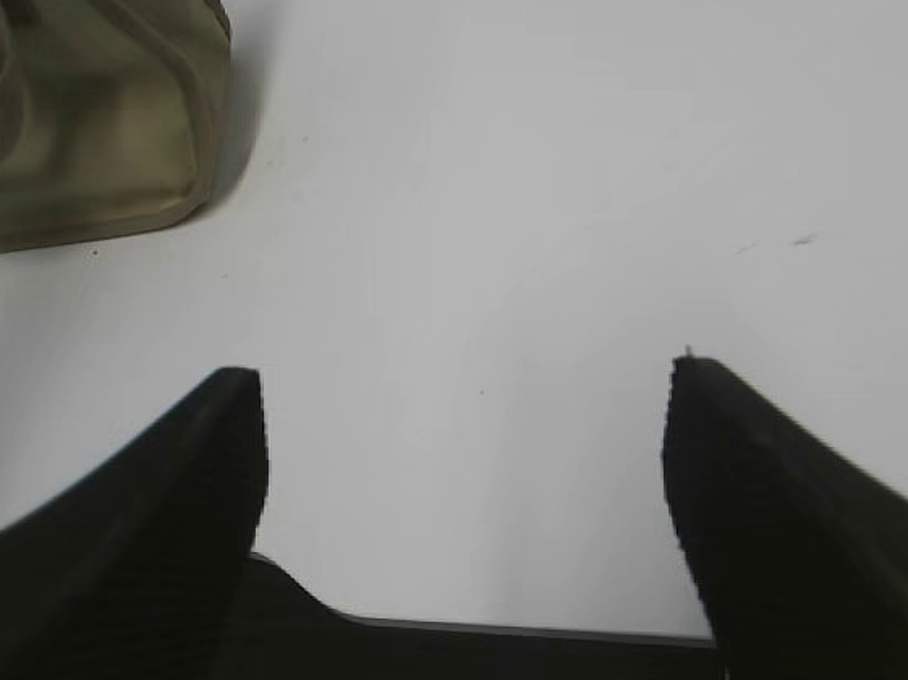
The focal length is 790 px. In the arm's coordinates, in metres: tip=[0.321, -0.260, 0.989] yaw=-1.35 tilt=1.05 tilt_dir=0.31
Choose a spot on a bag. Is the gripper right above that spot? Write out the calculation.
Bag: at (81, 80)
Spot straight below the gripper: (549, 669)
Offset right in the picture ~ -0.207 m
Offset up in the picture ~ 0.255 m
Picture right, in the arm's axes = (cos(yaw), sin(yaw)) = (cos(-1.35), sin(-1.35)) = (0.219, -0.976)
Picture up, in the arm's axes = (-sin(yaw), cos(yaw)) = (0.976, 0.219)
Move = offset right * picture right + offset up * picture up = -0.207 * (0.219, -0.976) + 0.255 * (0.976, 0.219) = (0.204, 0.258) m
New position = tip + move = (0.321, -0.260) + (0.204, 0.258) = (0.525, -0.002) m
Length of the move = sqrt(0.204**2 + 0.258**2) = 0.329 m
Lined up (within 0.02 m)? 0.329 >= 0.02, so no
